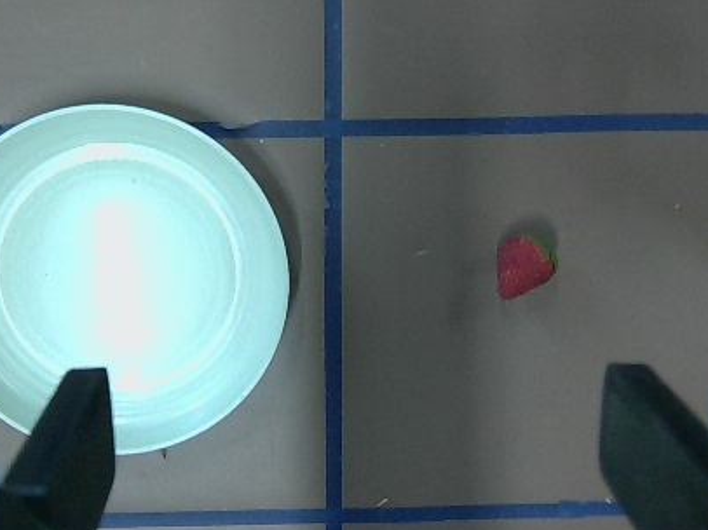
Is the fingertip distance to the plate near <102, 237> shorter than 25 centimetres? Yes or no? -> No
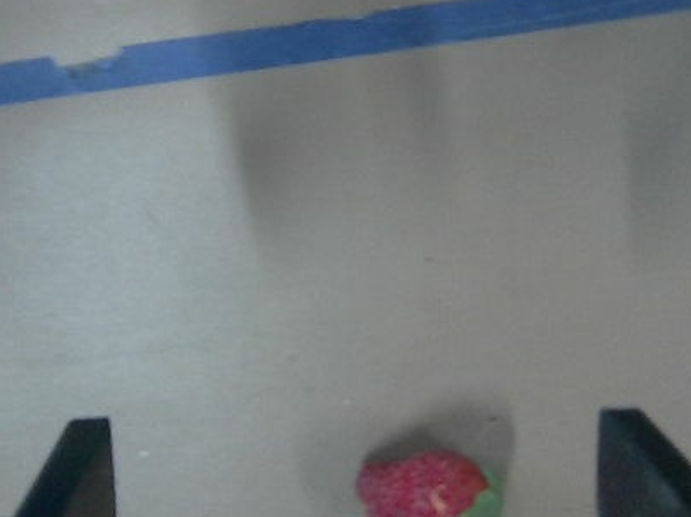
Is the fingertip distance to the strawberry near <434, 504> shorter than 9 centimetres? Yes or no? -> Yes
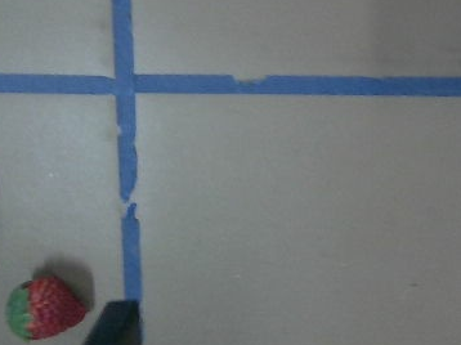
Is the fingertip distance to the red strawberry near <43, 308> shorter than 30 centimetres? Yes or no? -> Yes
